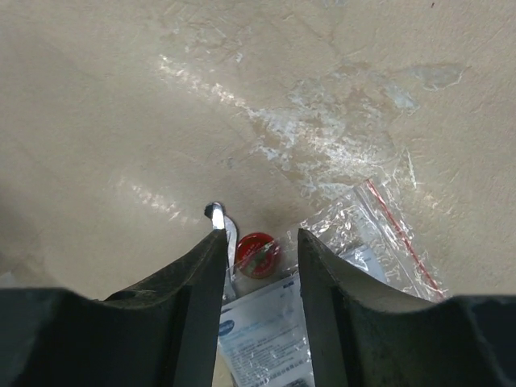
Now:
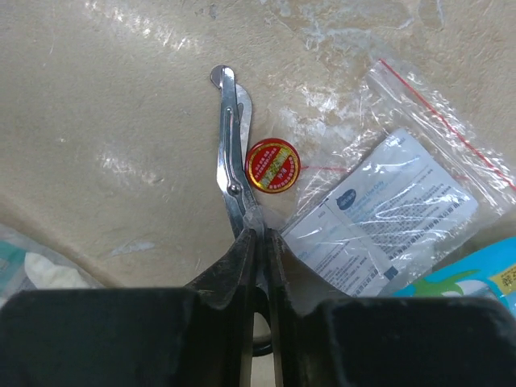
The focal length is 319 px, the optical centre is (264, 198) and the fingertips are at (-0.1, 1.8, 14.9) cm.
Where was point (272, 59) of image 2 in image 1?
[272, 201]
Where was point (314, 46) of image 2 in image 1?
[307, 194]
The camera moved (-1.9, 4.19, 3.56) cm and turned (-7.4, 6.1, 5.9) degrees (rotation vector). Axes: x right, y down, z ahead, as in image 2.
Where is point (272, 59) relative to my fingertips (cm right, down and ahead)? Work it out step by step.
Same point in image 1: (272, 201)
Lens distortion: small
Corrected for the turn = (272, 201) rotated by (7.4, -6.1, -5.9) degrees = (236, 161)
Disparity in y = 161 − 59 = 102 px
Pixels from centre = 161 − 198 = -37 px
Depth = (focal length × move down − pixels from centre × move ahead) / disparity = (319 × 4.19 − (-37) × 3.56) / 102 = (1336.61 − (-131.72)) / 102 = 1468.33 / 102 = 14.4 cm
Right of the camera = (x − centre x) × depth / focal length = (272 − 264) × 14.4 / 319 = 0.4 cm
Down from the camera = (y − centre y) × depth / focal length = (59 − 198) × 14.4 / 319 = -6.3 cm
From the fingertips = (right, down, depth) − fingertips = (0.4, -6.3, 14.4) − (-0.1, 1.8, 14.9) = (0.5, -8.1, -0.5) cm
Would the fingertips close on that exact spot? no
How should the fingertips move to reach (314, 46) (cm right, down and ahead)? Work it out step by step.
Same point in image 1: (307, 194)
Lens distortion: small
Corrected for the turn = (307, 194) rotated by (7.4, -6.1, -5.9) degrees = (270, 150)
Disparity in y = 150 − 46 = 104 px
Pixels from centre = 150 − 198 = -48 px
Depth = (focal length × move down − pixels from centre × move ahead) / disparity = (319 × 4.19 − (-48) × 3.56) / 104 = (1336.61 − (-170.88)) / 104 = 1507.49 / 104 = 14.5 cm
Right of the camera = (x − centre x) × depth / focal length = (314 − 264) × 14.5 / 319 = 2.3 cm
Down from the camera = (y − centre y) × depth / focal length = (46 − 198) × 14.5 / 319 = -6.9 cm
From the fingertips = (right, down, depth) − fingertips = (2.3, -6.9, 14.5) − (-0.1, 1.8, 14.9) = (2.4, -8.7, -0.4) cm
Would the fingertips close on that exact spot? no
